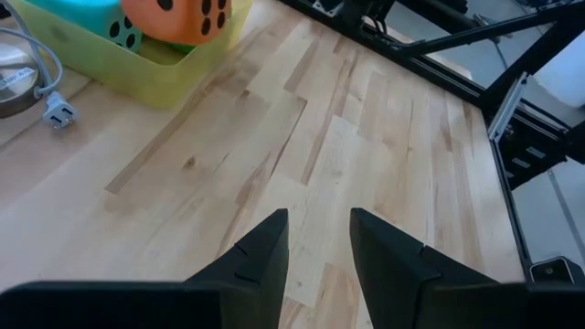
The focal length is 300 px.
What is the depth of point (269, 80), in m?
0.45
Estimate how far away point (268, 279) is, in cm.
6.2
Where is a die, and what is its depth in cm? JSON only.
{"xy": [186, 22], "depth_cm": 29.7}
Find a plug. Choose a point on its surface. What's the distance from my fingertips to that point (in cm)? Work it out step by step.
Where the fingertips would meet: at (322, 219), depth ≈ 11.0 cm
Plug: at (59, 115), depth ≈ 27.5 cm
Forward = object depth - fingertip depth = 27.5 - 11.0 = 16.5 cm
Right of the fingertips ≈ -23.1 cm
Down from the fingertips ≈ -6.8 cm
Straight-line distance = sqrt(forward^2 + right^2 + down^2) = sqrt(16.5^2 + (-23.1)^2 + (-6.8)^2) = 29.2 cm
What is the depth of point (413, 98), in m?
0.58
